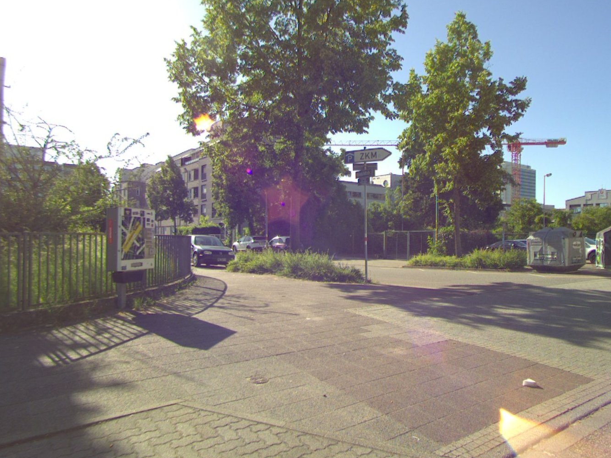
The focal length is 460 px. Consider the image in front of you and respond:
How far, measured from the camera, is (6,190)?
9.90m

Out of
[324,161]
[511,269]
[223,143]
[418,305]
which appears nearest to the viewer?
[418,305]

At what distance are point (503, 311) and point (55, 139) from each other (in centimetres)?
1026

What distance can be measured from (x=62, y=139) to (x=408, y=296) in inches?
325

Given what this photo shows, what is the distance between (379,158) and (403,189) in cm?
3438

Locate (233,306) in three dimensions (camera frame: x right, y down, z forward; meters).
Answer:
(-1.26, 1.30, 7.99)

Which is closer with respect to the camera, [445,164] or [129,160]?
[129,160]

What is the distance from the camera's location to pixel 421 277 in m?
14.1

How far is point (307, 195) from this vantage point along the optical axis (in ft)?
125

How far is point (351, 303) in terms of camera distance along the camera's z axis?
853cm

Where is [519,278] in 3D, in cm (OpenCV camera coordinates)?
(628, 140, 1314)

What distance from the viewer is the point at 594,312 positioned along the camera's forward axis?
7894mm

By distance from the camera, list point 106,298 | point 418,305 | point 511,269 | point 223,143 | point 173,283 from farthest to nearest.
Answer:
point 511,269
point 223,143
point 173,283
point 418,305
point 106,298

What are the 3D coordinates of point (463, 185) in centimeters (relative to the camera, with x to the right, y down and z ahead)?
(788, -210, 2250)

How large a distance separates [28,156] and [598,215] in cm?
8799

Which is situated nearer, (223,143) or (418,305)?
(418,305)

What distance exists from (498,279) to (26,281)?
11654mm

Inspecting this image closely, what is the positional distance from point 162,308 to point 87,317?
1.17 meters

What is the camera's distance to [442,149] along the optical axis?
65.1 feet

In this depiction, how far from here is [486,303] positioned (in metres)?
8.66

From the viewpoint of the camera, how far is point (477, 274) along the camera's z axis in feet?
50.5

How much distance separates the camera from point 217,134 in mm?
15169

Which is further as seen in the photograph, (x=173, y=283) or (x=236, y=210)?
(x=236, y=210)
